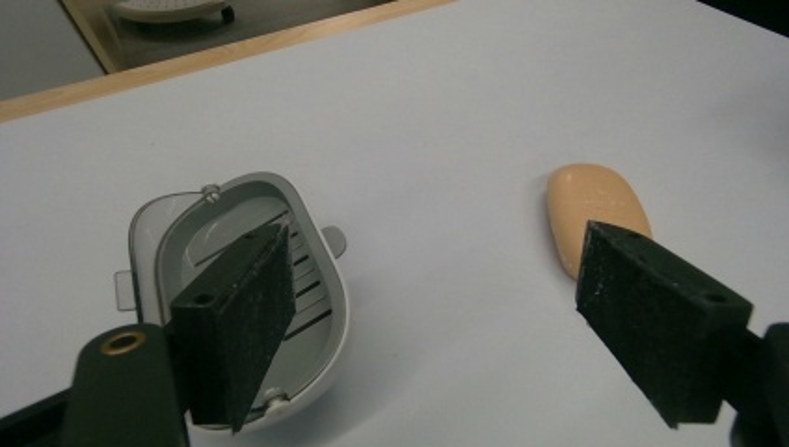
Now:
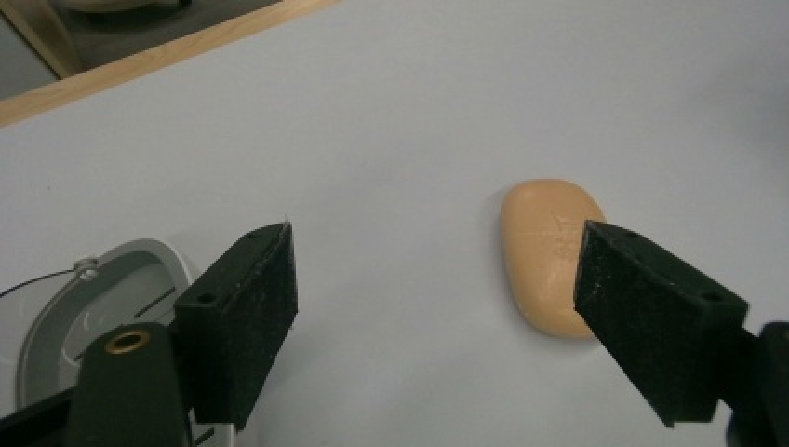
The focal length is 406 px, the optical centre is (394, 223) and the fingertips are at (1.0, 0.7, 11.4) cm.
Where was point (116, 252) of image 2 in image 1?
[237, 181]
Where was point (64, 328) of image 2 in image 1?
[187, 239]
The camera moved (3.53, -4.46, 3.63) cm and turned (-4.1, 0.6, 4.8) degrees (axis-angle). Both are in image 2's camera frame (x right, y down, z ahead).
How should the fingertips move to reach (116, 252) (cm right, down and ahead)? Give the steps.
Match in image 1: (237, 181)
Lens distortion: small
With the camera's turn undone = (237, 181) rotated by (4.1, -0.6, -4.8) degrees = (226, 165)
Parallax in x = 226 − 116 = 110 px
Pixels from centre = 226 − 394 = -168 px
Depth = (focal length × move right − pixels from centre × move ahead) / parallax = (406 × 3.53 − (-168) × 3.63) / 110 = (1433.18 − (-609.84)) / 110 = 2043.02 / 110 = 18.6 cm
Right of the camera ≈ -13.0 cm
Down from the camera ≈ 1.3 cm
Offset = (right, down, depth) − fingertips = (-13.0, 1.3, 18.6) − (1.0, 0.7, 11.4) = (-14.0, 0.6, 7.2) cm
Would the fingertips close on that exact spot? no
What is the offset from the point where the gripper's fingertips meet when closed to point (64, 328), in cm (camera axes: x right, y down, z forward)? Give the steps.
Match in image 1: (187, 239)
Lens distortion: small
With the camera's turn undone = (187, 239) rotated by (4.1, -0.6, -4.8) degrees = (183, 227)
Parallax in x = 183 − 64 = 119 px
Pixels from centre = 183 − 394 = -211 px
Depth = (focal length × move right − pixels from centre × move ahead) / parallax = (406 × 3.53 − (-211) × 3.63) / 119 = (1433.18 − (-765.93)) / 119 = 2199.11 / 119 = 18.5 cm
Right of the camera ≈ -15.3 cm
Down from the camera ≈ 4.8 cm
Offset = (right, down, depth) − fingertips = (-15.3, 4.8, 18.5) − (1.0, 0.7, 11.4) = (-16.3, 4.1, 7.1) cm
Would the fingertips close on that exact spot? no
